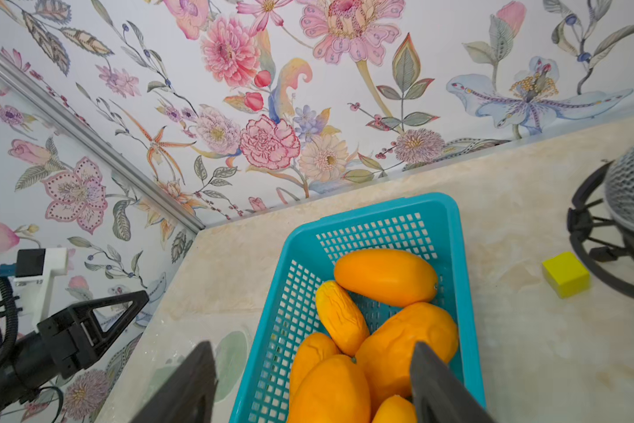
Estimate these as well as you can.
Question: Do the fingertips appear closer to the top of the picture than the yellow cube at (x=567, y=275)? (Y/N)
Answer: N.

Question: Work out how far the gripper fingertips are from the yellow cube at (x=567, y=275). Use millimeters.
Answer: ~340 mm.

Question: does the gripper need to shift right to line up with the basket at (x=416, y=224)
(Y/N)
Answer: Y.

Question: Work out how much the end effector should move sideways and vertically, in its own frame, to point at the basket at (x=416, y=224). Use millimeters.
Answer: Right 132 mm, down 125 mm.

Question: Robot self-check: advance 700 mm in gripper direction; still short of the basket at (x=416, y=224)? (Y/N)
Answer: N.

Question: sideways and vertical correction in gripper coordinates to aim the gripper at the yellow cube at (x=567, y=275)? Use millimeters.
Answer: Right 260 mm, down 122 mm.

